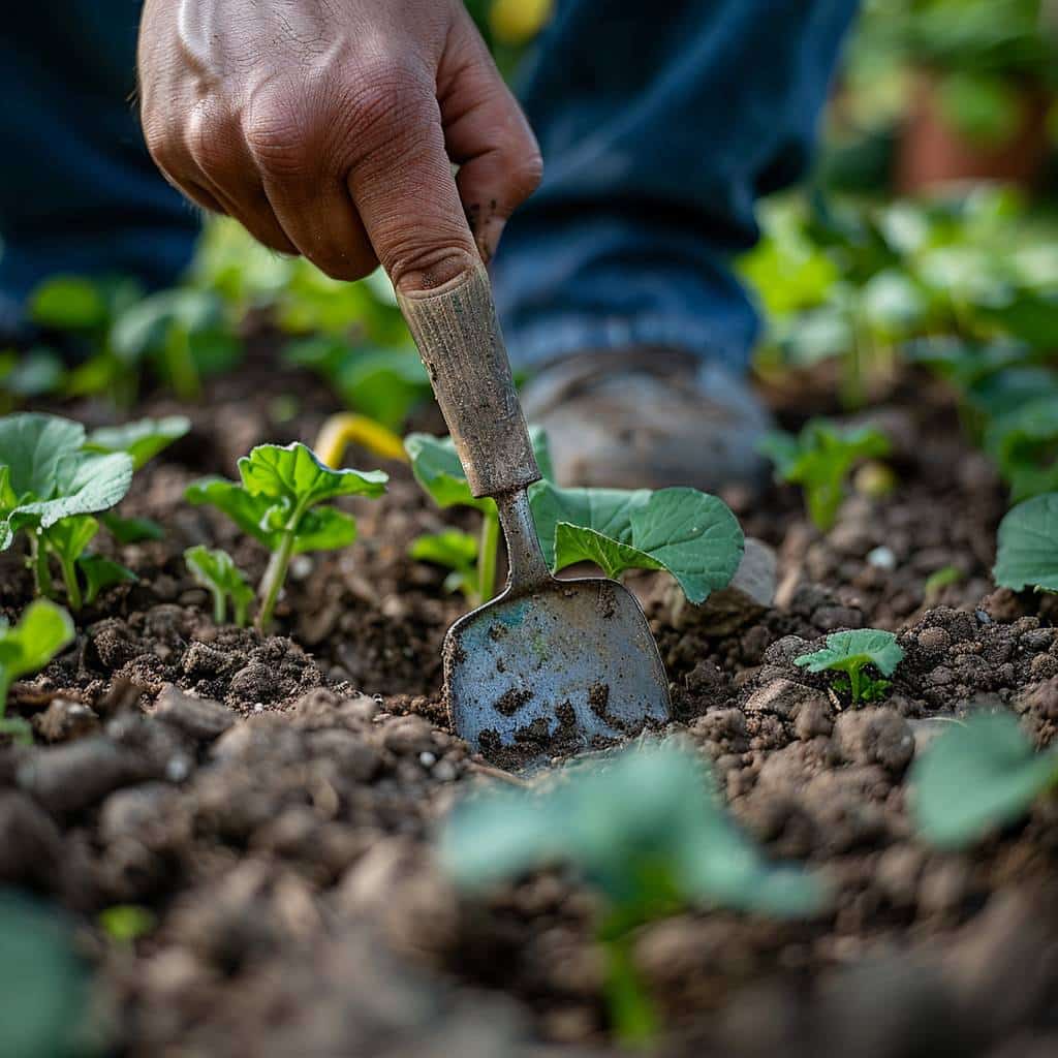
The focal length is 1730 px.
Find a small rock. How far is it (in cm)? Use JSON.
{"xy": [730, 597], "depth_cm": 56.7}
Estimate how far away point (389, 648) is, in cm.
59.0
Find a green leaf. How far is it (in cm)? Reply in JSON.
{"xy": [627, 839], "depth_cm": 37.0}
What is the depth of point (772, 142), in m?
0.796
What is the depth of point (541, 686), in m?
0.520
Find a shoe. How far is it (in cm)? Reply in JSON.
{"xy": [649, 423], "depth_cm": 70.9}
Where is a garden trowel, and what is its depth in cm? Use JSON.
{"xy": [539, 619], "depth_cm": 52.5}
